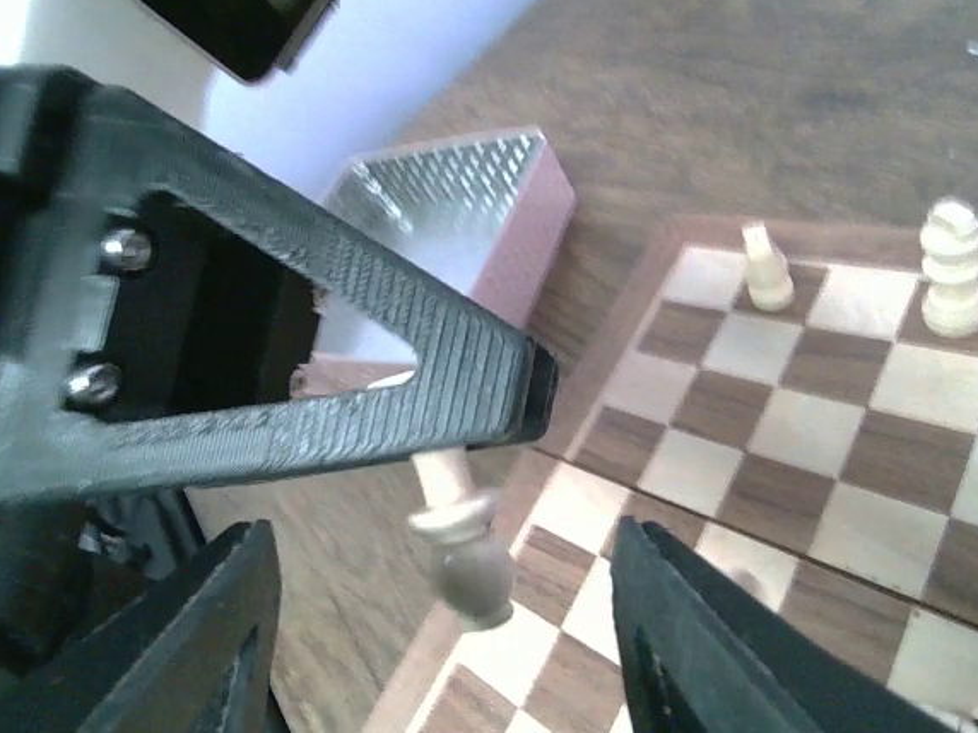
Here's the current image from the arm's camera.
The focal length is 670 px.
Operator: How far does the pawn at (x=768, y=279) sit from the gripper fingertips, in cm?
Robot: 21.9 cm
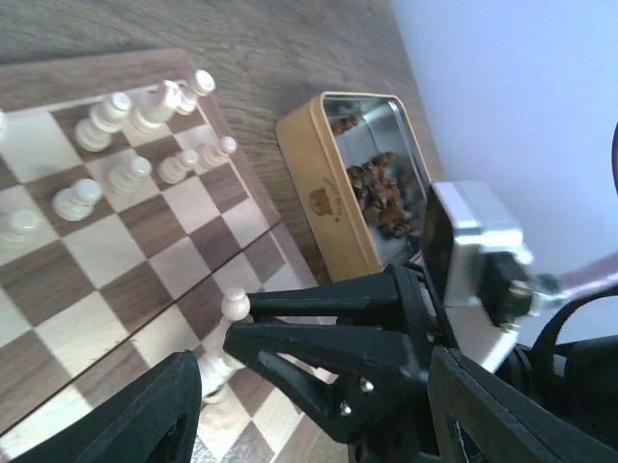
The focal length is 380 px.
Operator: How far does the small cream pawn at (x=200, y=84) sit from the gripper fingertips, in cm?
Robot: 19.8 cm
